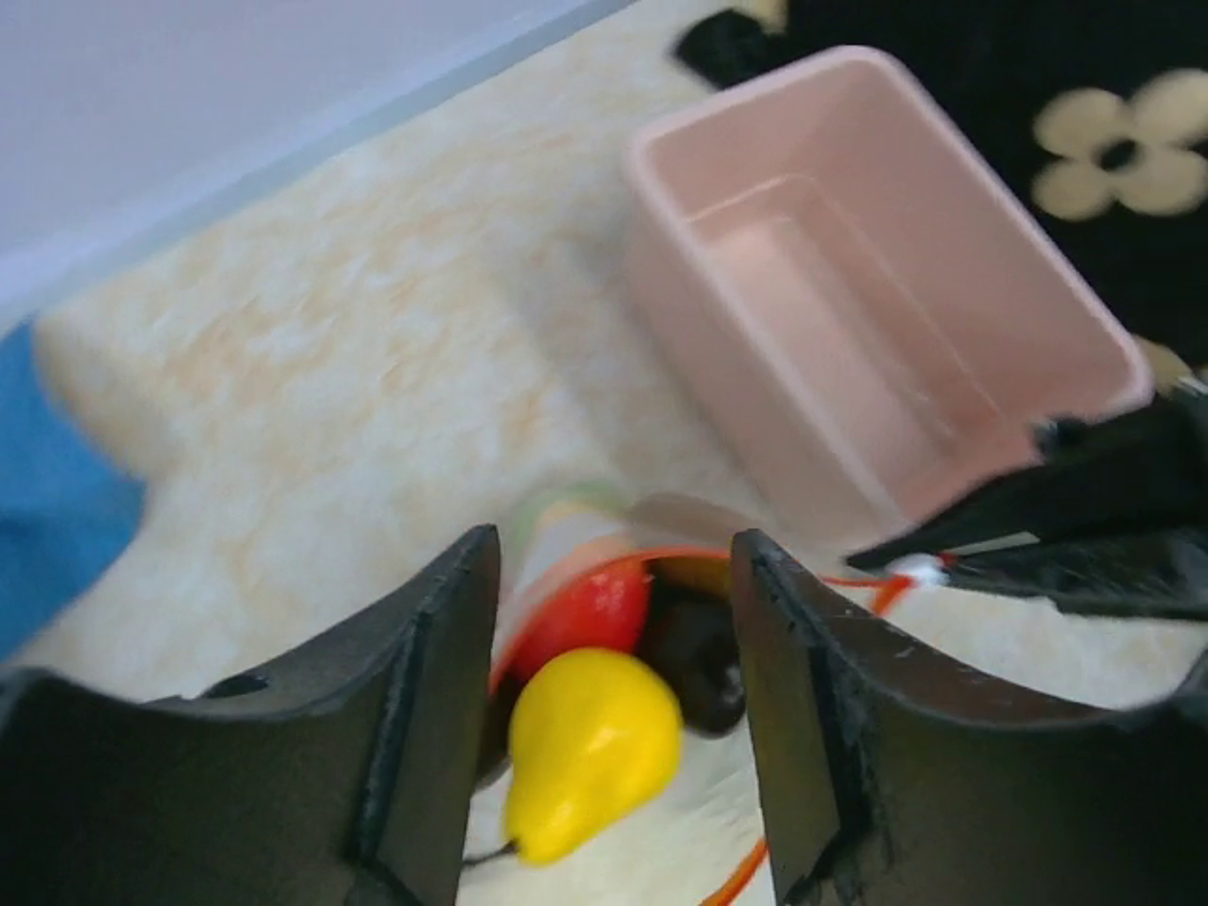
Tell me the width of the yellow fruit in the real world.
A: 4.9 inches
B: 2.9 inches
Answer:
B
Pick the farther one: the yellow fruit or the blue cloth.
A: the yellow fruit
B: the blue cloth
Answer:
B
